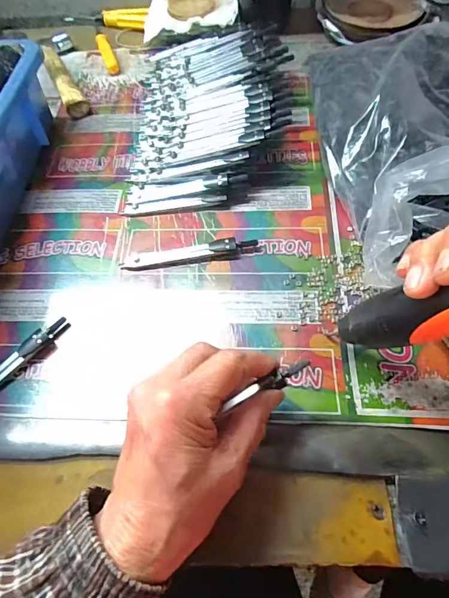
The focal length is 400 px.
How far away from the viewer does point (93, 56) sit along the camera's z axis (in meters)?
0.51

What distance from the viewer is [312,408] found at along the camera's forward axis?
0.871ft

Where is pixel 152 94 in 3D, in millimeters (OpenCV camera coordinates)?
(-82, -231, 448)

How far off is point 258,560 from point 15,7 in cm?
70.8

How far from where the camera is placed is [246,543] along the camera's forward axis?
0.748 ft

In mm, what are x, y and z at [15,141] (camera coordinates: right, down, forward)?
(-189, -143, 358)

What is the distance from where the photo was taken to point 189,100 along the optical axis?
40.3 cm

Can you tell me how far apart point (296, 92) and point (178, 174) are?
7.34 inches

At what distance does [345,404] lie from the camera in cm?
26.6

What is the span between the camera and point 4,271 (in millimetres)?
342

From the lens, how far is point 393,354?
284 mm

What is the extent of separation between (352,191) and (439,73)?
15.4 cm

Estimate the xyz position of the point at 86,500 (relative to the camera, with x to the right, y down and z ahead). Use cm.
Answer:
(-7.1, 10.4, 20.5)

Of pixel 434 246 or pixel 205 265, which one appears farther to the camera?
pixel 205 265

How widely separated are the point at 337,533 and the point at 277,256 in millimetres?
201

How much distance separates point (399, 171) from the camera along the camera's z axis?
27.0 centimetres

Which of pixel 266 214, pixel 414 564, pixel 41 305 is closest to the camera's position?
pixel 414 564

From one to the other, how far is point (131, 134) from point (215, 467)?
359 millimetres

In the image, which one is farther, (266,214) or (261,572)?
(261,572)

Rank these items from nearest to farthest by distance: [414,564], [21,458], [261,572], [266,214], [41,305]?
1. [414,564]
2. [21,458]
3. [41,305]
4. [266,214]
5. [261,572]

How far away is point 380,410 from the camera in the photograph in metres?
0.26

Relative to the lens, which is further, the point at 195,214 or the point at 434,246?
the point at 195,214

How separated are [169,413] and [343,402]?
0.449 feet
